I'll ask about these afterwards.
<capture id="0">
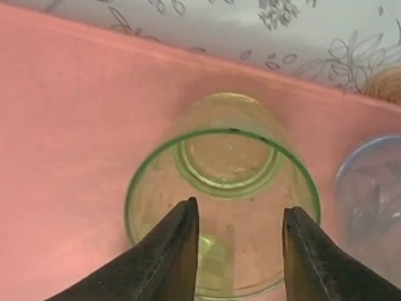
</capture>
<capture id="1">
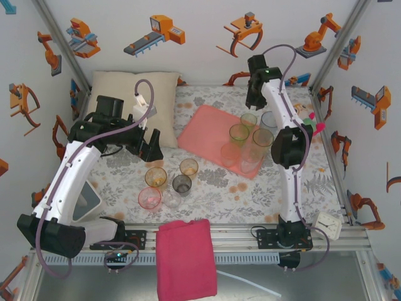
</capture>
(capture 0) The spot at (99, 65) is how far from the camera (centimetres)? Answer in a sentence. The spot at (99, 65) sits about 25.8 cm away.
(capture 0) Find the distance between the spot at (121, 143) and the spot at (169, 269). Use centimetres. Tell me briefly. Approximately 18.3 cm.
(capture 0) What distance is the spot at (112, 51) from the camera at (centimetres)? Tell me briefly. Depth: 25.5 cm.
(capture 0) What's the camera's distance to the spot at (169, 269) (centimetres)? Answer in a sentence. It's about 9.6 cm away.
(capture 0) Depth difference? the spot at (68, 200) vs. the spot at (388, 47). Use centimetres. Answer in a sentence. The spot at (68, 200) is 4.3 cm farther back.
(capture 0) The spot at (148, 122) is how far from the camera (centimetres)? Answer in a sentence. The camera is 26.9 cm from the spot at (148, 122).
